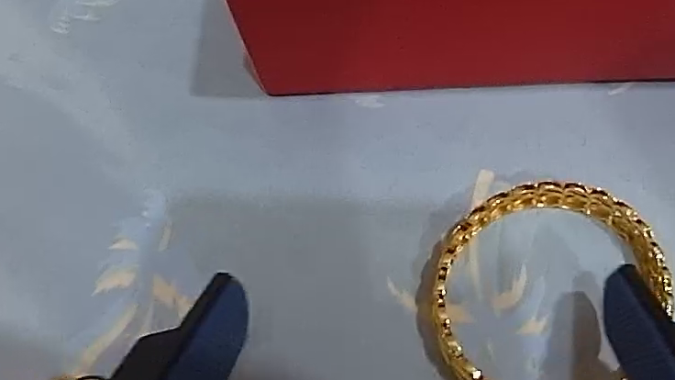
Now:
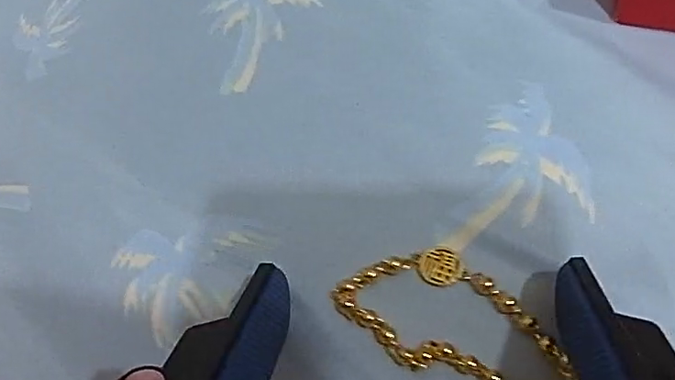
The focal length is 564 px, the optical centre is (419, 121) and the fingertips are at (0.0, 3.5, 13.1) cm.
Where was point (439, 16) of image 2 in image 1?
[82, 122]
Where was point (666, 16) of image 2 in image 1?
[322, 80]
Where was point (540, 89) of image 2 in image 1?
[162, 197]
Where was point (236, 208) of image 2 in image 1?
out of view
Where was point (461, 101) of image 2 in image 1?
[94, 217]
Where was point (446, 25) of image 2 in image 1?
[88, 133]
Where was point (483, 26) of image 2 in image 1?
[122, 128]
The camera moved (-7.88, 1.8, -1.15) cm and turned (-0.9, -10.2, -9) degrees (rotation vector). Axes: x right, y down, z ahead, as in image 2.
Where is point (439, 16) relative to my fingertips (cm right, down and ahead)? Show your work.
Match in image 1: (82, 122)
Lens distortion: too large to triangulate
Depth: about 17.7 cm
Right of the camera = (x - centre x) * depth / focal length = (439 - 419) * 17.7 / 564 = 0.6 cm
Down from the camera = (y - centre y) * depth / focal length = (16 - 121) * 17.7 / 564 = -3.3 cm
Offset = (right, down, depth) - fingertips = (0.6, -3.3, 17.7) - (0.0, 3.5, 13.1) = (0.6, -6.8, 4.6) cm
Between the fingers? no
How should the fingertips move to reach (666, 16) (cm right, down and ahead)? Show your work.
Match in image 1: (322, 80)
Lens distortion: too large to triangulate
Depth: about 16.8 cm
Right of the camera: about 8.0 cm
Down from the camera: about -3.4 cm
Offset = (right, down, depth) - fingertips = (8.0, -3.4, 16.8) - (0.0, 3.5, 13.1) = (8.0, -6.9, 3.7) cm
Between the fingers? no
